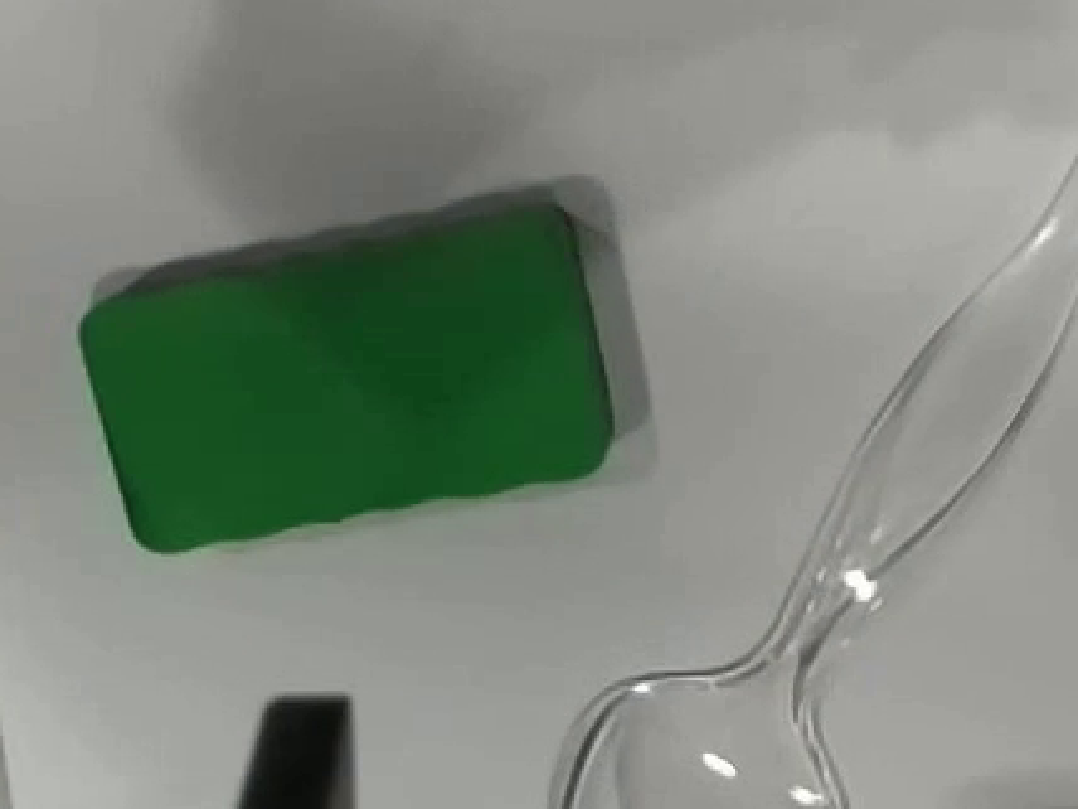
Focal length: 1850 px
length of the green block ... 11.3 centimetres
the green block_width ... 5.9 centimetres
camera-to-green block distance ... 37.7 centimetres
